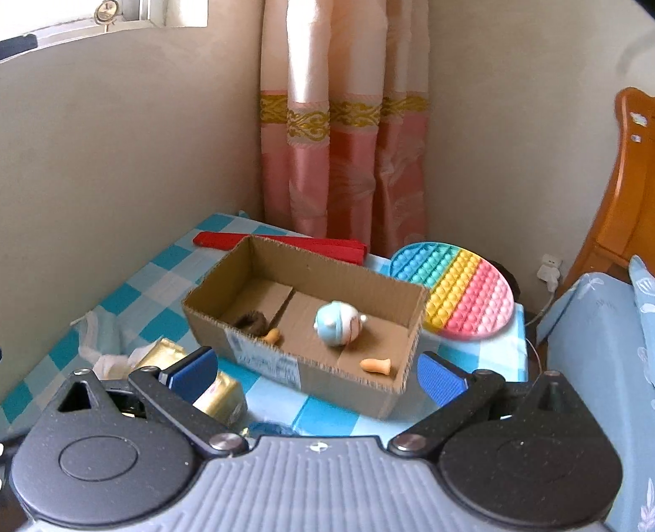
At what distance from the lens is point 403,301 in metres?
0.335

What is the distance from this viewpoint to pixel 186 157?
448mm

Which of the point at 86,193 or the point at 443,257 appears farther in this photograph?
the point at 443,257

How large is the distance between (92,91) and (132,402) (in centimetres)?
38.1

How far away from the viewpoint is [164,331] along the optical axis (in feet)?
1.094

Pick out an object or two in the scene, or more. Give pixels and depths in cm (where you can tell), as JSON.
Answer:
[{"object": "orange earplug", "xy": [376, 366], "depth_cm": 30.2}, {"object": "open cardboard box", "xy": [396, 291], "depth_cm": 33.2}, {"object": "dark hair tie", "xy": [252, 321]}]

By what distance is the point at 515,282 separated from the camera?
0.985m

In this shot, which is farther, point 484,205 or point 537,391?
point 484,205

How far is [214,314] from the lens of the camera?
337mm

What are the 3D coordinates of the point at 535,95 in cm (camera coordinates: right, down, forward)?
(63.4, -52.7, 68.7)

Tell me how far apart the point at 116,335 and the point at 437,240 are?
1.064 meters

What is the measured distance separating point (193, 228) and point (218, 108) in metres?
0.219

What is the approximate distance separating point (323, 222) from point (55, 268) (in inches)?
18.00

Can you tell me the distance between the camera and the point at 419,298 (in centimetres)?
32.4

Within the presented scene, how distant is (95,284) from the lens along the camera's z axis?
348 mm

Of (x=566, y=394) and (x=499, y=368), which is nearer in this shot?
(x=566, y=394)

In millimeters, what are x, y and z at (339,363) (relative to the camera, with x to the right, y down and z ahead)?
(13, 102, 315)

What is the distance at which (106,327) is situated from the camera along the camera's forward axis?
0.288 metres
